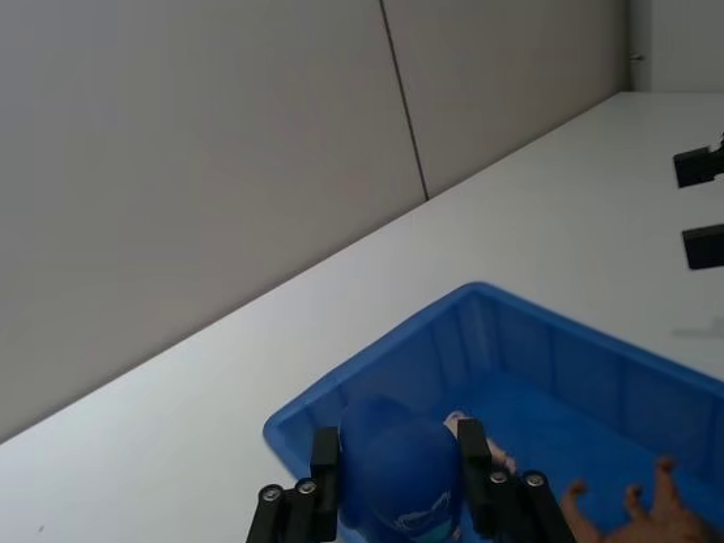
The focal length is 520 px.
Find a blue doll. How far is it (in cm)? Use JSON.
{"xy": [401, 476], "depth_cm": 15.3}
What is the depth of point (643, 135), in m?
0.68
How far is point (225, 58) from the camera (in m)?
0.49
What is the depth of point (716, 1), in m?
0.71
